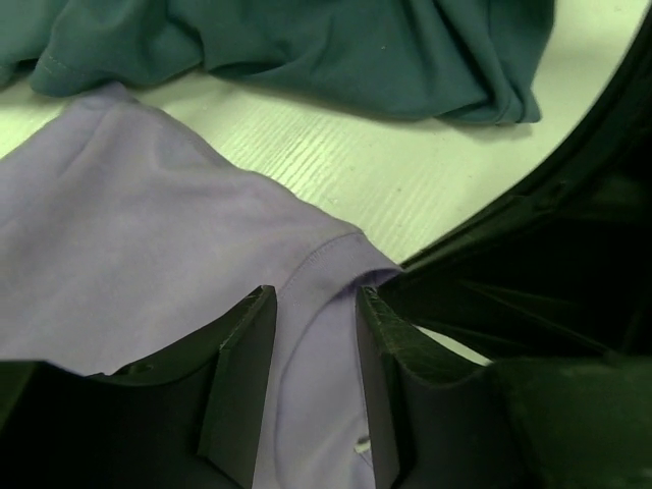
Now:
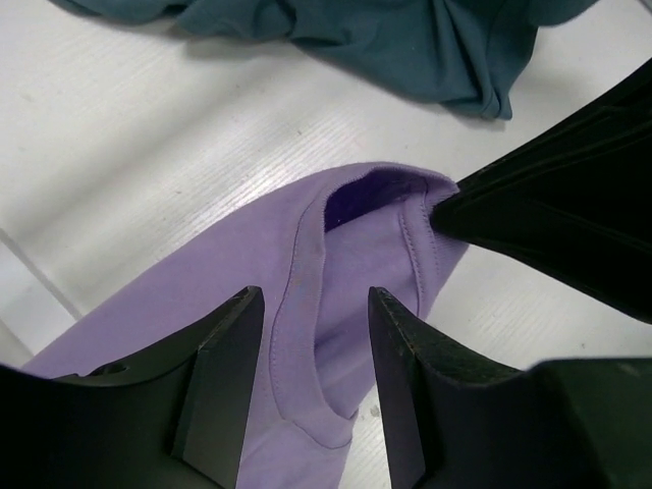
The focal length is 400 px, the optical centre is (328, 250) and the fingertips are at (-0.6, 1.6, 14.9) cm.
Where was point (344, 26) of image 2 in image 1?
[279, 37]
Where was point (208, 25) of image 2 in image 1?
[74, 80]
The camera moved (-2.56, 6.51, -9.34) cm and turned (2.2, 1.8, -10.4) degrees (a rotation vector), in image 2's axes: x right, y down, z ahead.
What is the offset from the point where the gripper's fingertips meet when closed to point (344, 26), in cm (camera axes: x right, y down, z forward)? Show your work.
In image 1: (279, 37)
Lens distortion: small
With the camera's turn undone = (279, 37) rotated by (-2.2, -1.8, 10.4) degrees = (305, 49)
Shift in x = 305 - 344 = -39 px
Pixels from centre = 305 - 328 = -23 px
Depth = (focal length × move right - pixels from centre × move ahead) / shift = (400 × (-2.56) - (-23) × (-9.34)) / (-39) = (-1024 - 214.82) / (-39) = -1238.82 / (-39) = 31.8 cm
Right of the camera = (x - centre x) × depth / focal length = (344 - 328) × 31.8 / 400 = 1.3 cm
Down from the camera = (y - centre y) × depth / focal length = (26 - 250) × 31.8 / 400 = -17.8 cm
From the fingertips = (right, down, depth) - fingertips = (1.3, -17.8, 31.8) - (-0.6, 1.6, 14.9) = (1.9, -19.4, 16.9) cm
Between the fingers? no
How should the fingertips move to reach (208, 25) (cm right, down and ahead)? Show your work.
In image 1: (74, 80)
Lens distortion: small
With the camera's turn undone = (74, 80) rotated by (-2.2, -1.8, 10.4) degrees = (95, 51)
Shift in x = 95 - 208 = -113 px
Pixels from centre = 95 - 328 = -233 px
Depth = (focal length × move right - pixels from centre × move ahead) / shift = (400 × (-2.56) - (-233) × (-9.34)) / (-113) = (-1024 - 2176.22) / (-113) = -3200.22 / (-113) = 28.3 cm
Right of the camera ≈ -8.6 cm
Down from the camera ≈ -16.1 cm
From the fingertips = (right, down, depth) - fingertips = (-8.6, -16.1, 28.3) - (-0.6, 1.6, 14.9) = (-8.0, -17.7, 13.4) cm
Between the fingers? no
